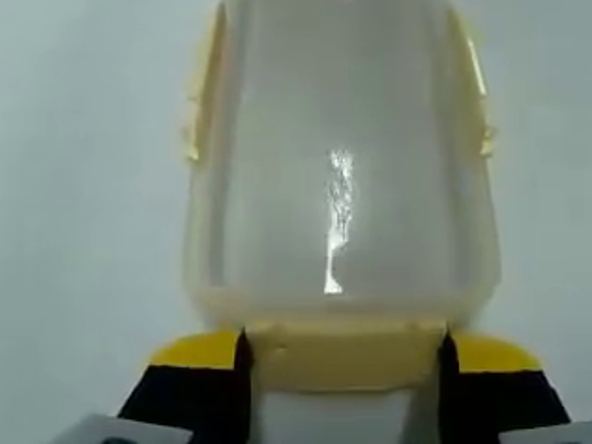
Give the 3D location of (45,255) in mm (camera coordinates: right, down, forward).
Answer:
(-116, 21, 158)

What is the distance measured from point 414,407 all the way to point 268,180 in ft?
0.327

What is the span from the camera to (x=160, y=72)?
17.7 cm

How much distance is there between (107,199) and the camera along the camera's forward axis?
0.162m

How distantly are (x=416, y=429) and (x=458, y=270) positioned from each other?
0.204 feet

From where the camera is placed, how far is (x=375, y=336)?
114 mm

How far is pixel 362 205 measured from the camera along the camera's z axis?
13.8cm

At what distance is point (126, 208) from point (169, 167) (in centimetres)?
2.6

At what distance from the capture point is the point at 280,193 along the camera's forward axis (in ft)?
0.468

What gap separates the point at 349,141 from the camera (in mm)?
145

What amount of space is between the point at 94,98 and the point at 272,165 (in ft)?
0.355

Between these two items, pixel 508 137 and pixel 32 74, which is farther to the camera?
pixel 32 74

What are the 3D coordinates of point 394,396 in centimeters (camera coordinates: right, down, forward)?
(3.3, 6.5, 13.2)

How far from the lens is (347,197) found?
0.456ft

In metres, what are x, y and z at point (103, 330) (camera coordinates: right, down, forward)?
(-0.080, 0.048, 0.147)

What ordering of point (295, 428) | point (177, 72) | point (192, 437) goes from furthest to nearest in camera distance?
1. point (177, 72)
2. point (295, 428)
3. point (192, 437)

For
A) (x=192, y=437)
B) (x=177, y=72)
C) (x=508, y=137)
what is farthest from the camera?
(x=177, y=72)

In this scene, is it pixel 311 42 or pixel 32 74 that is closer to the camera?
pixel 311 42

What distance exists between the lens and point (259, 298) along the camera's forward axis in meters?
0.134

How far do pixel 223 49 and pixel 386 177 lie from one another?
0.093 m

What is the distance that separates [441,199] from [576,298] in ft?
0.249

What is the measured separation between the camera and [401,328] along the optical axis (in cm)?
11.3
